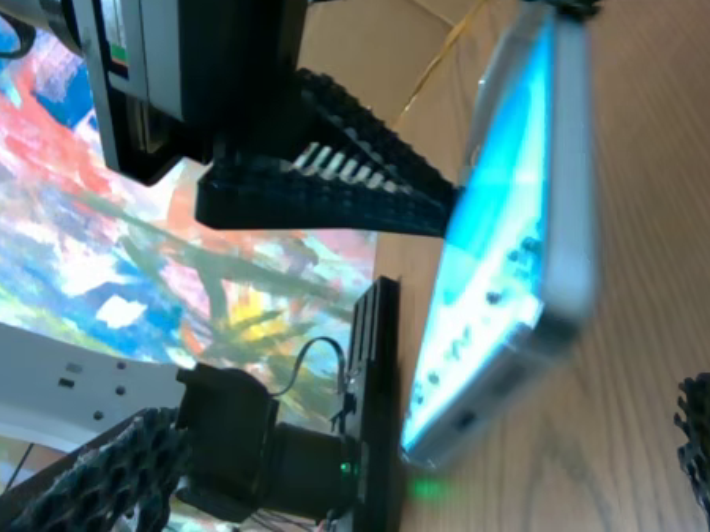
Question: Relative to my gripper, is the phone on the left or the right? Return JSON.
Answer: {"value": "right"}

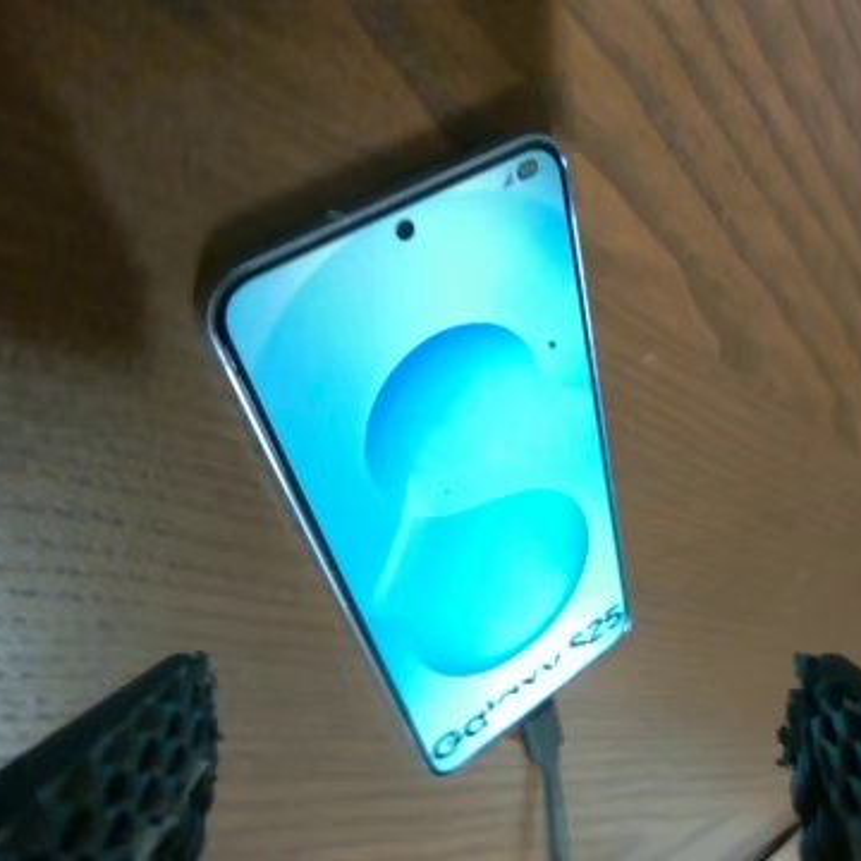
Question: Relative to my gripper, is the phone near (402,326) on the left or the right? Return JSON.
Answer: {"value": "left"}

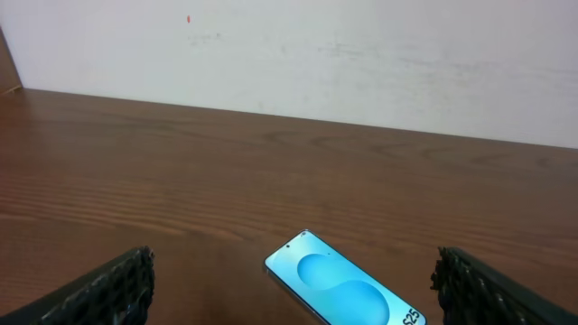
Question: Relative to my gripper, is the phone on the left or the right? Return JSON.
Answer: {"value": "right"}

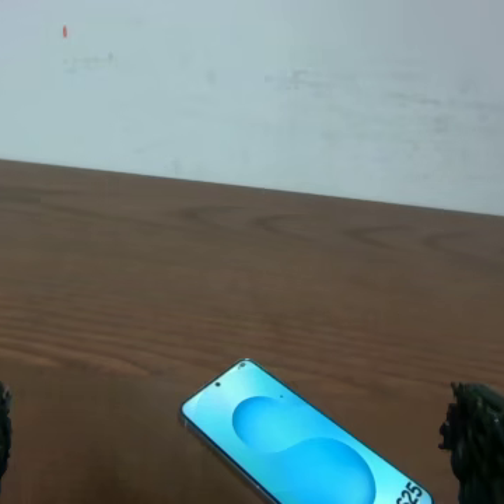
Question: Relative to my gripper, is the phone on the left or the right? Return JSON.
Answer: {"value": "right"}

